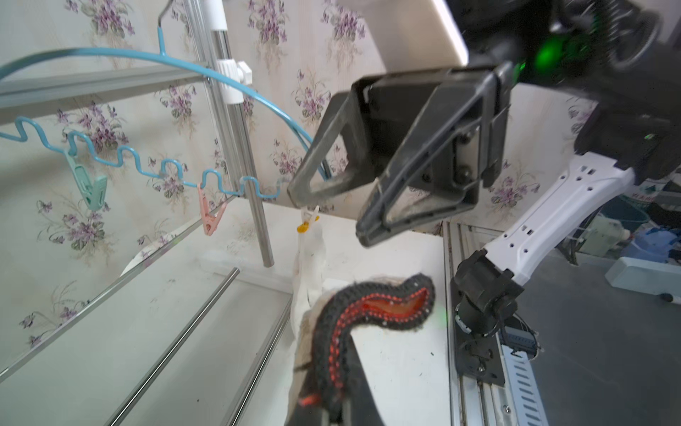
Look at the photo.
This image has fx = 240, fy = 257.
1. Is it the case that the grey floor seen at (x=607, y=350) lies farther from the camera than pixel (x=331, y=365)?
yes
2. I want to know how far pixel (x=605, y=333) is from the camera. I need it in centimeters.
44.4
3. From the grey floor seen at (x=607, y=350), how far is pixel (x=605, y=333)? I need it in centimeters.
3.7
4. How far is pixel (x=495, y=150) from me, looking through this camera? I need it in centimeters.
14.4
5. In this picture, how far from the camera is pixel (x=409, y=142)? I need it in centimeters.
12.0
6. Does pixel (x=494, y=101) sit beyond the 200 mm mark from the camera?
no
